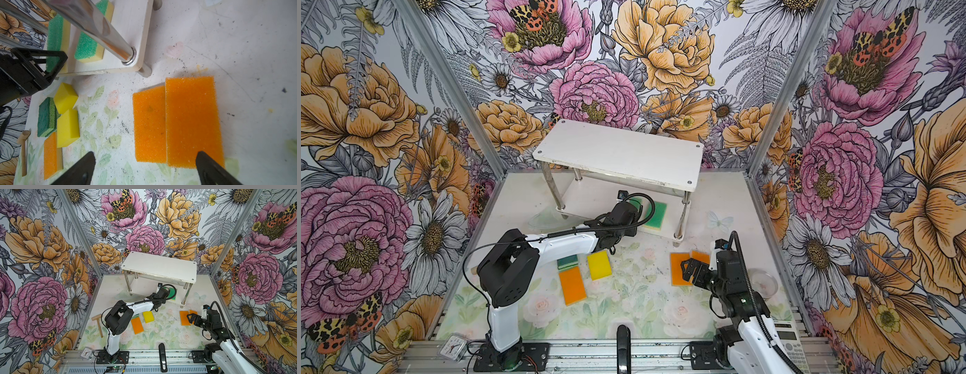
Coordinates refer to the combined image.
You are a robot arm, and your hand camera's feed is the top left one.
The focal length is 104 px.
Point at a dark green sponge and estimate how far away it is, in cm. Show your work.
Position in the image: (46, 118)
Endpoints: (47, 98), (47, 135)
Size in pixels = 135 - 98 = 37 px
Actual size ≈ 12.3 cm
Depth = focal length * actual size / size in pixels = 104 * 12.3 / 37 = 34.6 cm
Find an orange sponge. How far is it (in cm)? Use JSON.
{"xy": [192, 119], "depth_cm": 13.9}
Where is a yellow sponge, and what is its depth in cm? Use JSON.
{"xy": [65, 97], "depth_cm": 32.6}
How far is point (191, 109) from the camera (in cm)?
14.3
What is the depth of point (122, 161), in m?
0.215
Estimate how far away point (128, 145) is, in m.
0.214
